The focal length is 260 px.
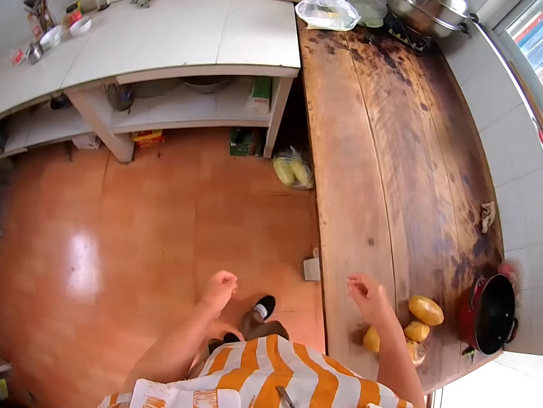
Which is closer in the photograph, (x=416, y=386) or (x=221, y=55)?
(x=416, y=386)

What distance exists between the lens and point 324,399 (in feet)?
0.604

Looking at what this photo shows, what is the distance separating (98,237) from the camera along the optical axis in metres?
1.202

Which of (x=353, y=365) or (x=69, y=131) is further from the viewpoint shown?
(x=69, y=131)

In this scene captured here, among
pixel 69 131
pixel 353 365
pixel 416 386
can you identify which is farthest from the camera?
pixel 69 131

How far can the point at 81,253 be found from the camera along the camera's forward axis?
115.9 cm

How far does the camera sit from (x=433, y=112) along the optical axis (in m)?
0.763

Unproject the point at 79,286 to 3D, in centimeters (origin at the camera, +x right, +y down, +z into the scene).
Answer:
(-109.6, 42.9, 109.3)

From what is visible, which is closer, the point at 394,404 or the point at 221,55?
the point at 394,404

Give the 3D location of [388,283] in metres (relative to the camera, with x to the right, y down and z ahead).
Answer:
(0.292, 0.198, 0.574)

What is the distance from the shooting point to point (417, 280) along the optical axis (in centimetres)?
58.7

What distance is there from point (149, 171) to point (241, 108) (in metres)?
0.653

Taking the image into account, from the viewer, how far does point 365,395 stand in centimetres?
18.6

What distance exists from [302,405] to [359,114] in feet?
2.397

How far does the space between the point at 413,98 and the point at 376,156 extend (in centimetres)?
34.5

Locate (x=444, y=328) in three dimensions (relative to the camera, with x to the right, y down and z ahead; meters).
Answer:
(0.497, 0.354, 0.555)

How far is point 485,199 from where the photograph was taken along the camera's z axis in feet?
2.323

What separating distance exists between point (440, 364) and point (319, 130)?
0.771 metres

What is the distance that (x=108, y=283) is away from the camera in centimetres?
112.5

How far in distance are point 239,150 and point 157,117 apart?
1.507ft

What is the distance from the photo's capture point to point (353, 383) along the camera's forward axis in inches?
8.39

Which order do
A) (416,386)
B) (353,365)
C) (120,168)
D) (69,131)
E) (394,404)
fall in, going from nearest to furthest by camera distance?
(394,404)
(416,386)
(353,365)
(69,131)
(120,168)

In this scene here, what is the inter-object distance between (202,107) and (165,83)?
22.9cm
